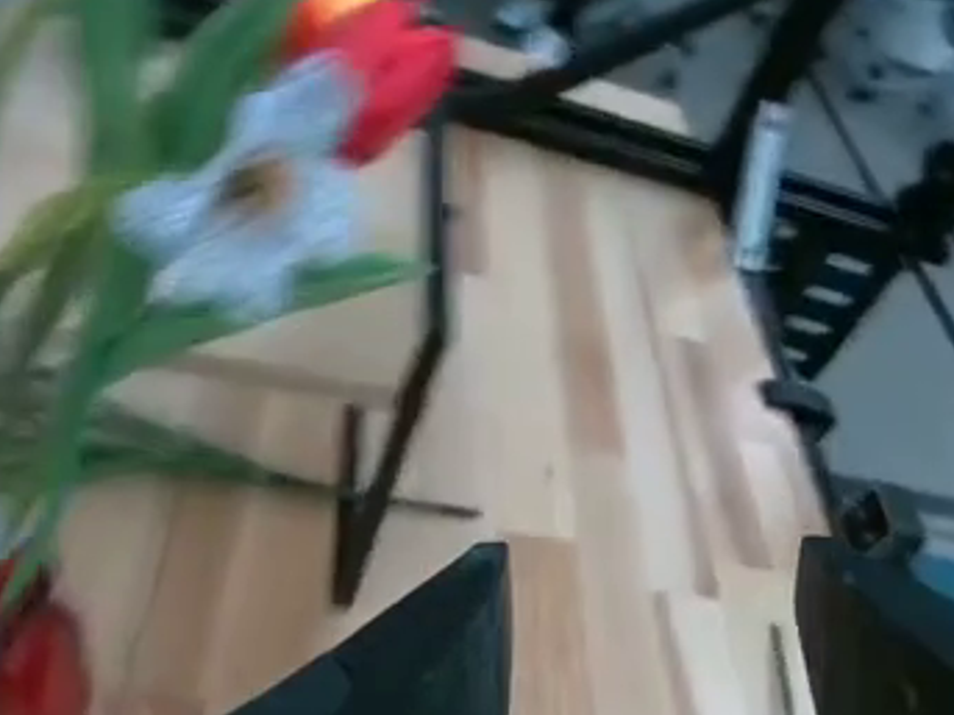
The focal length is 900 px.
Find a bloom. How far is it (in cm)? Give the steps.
Position in the image: (251, 218)
Edge pixels: (153, 294), (340, 141)
Apparent size = √((340 − 153)² + (294 − 141)²) = 242 px
True size ≈ 6.4 cm
Depth = focal length × true size / apparent size = 900 × 6.4 / 242 = 23.8 cm
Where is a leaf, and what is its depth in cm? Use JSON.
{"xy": [176, 329], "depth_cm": 24.5}
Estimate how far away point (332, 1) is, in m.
0.245
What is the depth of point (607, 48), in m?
0.763
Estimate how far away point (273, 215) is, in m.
0.231
